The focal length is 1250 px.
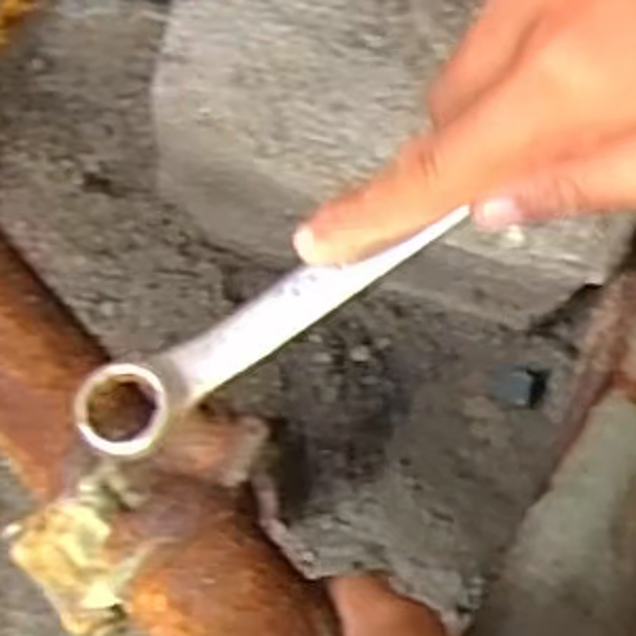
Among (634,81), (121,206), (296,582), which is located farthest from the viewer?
(121,206)

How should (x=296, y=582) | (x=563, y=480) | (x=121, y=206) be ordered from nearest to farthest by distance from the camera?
(x=296, y=582) < (x=563, y=480) < (x=121, y=206)

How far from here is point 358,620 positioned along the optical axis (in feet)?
1.151

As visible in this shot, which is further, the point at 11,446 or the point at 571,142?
the point at 11,446

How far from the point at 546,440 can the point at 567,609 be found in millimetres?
144

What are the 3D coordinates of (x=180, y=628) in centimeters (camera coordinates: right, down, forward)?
(-4.0, 9.0, 36.2)

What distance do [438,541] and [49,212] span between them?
0.746ft

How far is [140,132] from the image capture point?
1.885 ft

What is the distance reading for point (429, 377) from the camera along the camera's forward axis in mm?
546

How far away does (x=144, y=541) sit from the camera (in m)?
0.364

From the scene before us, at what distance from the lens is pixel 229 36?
453 millimetres

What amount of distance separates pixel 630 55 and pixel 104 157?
348 mm

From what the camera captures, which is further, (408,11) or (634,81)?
(408,11)

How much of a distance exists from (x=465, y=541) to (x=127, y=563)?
20.1 centimetres

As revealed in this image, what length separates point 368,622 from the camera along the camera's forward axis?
347 millimetres

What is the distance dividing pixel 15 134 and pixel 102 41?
0.204 ft

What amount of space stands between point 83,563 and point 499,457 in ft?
0.720

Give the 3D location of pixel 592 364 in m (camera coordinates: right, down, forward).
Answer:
(0.108, 0.018, 0.491)

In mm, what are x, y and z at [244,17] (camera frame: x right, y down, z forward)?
(-27, -111, 456)

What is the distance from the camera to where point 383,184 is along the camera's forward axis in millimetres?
304

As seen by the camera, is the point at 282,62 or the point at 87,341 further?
the point at 282,62

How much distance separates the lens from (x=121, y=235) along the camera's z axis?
1.845ft

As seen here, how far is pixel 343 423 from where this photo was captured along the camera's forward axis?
0.538m
